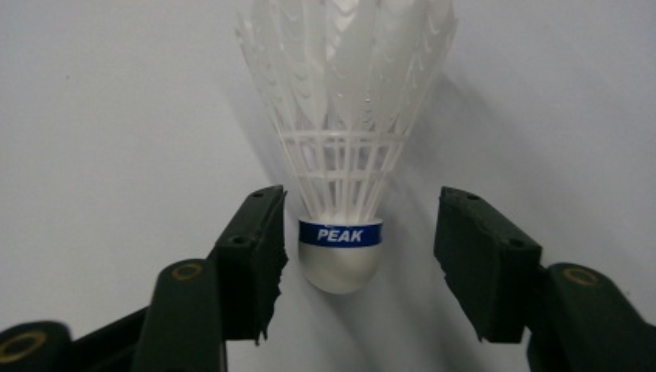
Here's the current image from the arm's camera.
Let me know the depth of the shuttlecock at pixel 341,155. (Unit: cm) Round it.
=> 9
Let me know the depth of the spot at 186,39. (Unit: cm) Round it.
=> 14
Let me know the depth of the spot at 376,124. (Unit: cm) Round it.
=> 9
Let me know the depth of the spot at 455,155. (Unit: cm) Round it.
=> 12
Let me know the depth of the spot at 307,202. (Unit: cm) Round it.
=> 10
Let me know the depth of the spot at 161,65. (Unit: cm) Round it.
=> 14
